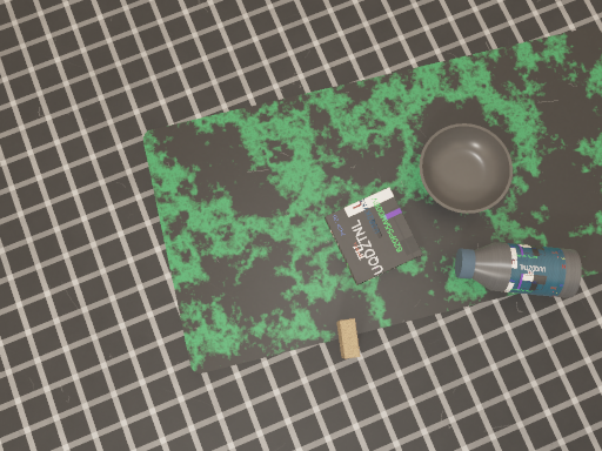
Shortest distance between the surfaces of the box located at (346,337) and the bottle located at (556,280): 5 in
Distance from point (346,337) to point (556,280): 8 in
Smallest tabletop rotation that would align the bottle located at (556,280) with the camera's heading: 84°
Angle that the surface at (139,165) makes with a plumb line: 90°
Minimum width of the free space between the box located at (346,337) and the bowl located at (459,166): 6 in
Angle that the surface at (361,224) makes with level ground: 0°
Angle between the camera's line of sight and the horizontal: 79°
